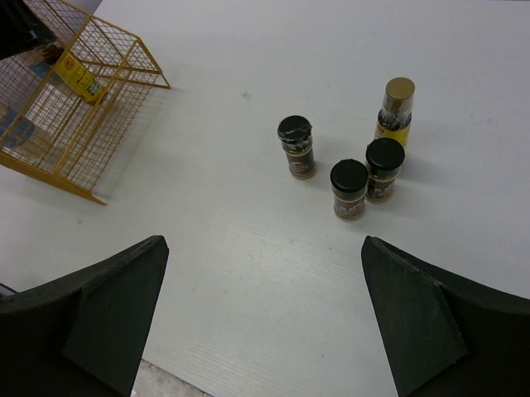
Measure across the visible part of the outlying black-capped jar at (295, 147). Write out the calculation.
Physical size ≈ 3.5 cm
Endpoints: (283, 149), (311, 146)
Apparent size = √((311 − 283)² + (149 − 146)²) = 28 px
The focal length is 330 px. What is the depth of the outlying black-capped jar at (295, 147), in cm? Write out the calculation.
Depth = focal length × physical size ÷ apparent size = 330 × 3.5 ÷ 28 = 41.2 cm
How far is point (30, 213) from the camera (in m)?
0.58
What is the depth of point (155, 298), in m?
0.14
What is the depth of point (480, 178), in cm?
42.1
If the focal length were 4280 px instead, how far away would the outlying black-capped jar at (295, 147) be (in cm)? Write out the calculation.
Depth = focal length × physical size ÷ apparent size = 4280 × 3.5 ÷ 28 = 535.0 cm
